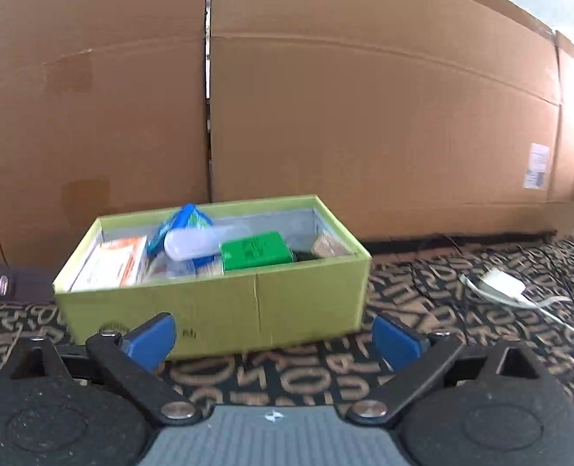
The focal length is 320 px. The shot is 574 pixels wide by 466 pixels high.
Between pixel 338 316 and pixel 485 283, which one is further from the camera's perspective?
pixel 485 283

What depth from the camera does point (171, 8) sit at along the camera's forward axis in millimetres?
314

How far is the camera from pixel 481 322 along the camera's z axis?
32.6cm

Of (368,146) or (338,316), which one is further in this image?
(368,146)

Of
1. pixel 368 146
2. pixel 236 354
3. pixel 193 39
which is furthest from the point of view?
pixel 368 146

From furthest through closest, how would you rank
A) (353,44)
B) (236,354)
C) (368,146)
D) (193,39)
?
(368,146), (353,44), (193,39), (236,354)

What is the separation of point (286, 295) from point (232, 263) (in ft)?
0.197

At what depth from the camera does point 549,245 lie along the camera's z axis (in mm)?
549

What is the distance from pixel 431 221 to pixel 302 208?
24.5 cm

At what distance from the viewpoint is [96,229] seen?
1.213ft

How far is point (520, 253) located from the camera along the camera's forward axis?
50.9cm

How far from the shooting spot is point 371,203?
1.568 feet

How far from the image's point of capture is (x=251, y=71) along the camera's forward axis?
0.368 m

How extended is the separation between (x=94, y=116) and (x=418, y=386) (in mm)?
428

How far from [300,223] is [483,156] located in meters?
0.366

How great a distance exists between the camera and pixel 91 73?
0.318 meters

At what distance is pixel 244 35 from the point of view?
349 millimetres

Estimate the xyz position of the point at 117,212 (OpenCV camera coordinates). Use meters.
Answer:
(-0.227, -0.029, 0.395)

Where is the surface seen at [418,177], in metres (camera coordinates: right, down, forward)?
(0.207, -0.088, 0.481)

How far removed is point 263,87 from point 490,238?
526 mm

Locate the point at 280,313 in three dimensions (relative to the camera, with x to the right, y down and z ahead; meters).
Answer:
(-0.006, 0.074, 0.294)

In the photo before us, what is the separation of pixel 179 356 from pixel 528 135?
2.347 ft

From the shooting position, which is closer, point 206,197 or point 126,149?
point 126,149
